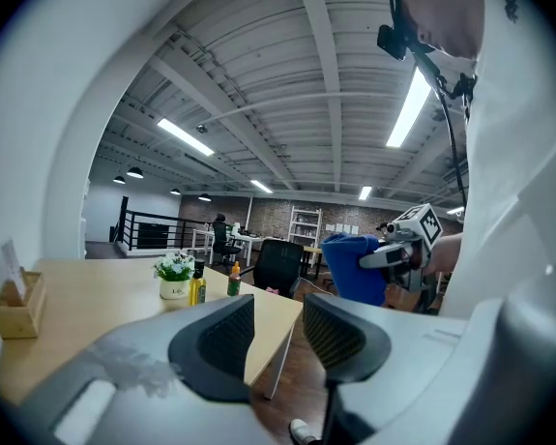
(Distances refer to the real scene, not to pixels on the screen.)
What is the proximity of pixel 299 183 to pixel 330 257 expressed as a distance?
5257mm

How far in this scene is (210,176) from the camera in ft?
16.80

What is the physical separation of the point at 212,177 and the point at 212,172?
2.236 feet

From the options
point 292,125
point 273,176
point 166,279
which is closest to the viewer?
point 166,279

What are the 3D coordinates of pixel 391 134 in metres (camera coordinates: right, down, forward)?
(1.340, -1.022, 1.317)

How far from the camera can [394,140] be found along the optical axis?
138.7 centimetres

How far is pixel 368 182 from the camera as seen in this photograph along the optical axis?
4.16 metres

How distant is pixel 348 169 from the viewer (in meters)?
3.69

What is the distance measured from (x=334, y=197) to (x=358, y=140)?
2.79 m

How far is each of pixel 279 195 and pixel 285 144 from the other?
2546 millimetres

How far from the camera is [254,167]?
14.916 ft

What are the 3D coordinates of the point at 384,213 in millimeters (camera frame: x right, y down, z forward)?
(3755, -311, 4529)

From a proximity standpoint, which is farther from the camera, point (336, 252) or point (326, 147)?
point (326, 147)

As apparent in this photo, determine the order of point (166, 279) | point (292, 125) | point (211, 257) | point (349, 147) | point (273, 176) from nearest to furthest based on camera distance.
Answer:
point (166, 279) → point (292, 125) → point (349, 147) → point (211, 257) → point (273, 176)

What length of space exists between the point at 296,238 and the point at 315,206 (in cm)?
137.4

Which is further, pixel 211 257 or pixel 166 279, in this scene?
pixel 211 257

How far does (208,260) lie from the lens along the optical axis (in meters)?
3.50

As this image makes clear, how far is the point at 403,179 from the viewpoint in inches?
112.13

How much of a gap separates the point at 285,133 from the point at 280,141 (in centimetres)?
34.2

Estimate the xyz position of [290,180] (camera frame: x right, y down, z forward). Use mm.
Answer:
(371, -1228, 4150)

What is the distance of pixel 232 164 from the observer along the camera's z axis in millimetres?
4479

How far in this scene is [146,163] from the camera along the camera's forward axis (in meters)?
4.26

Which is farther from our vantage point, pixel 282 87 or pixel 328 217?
pixel 328 217
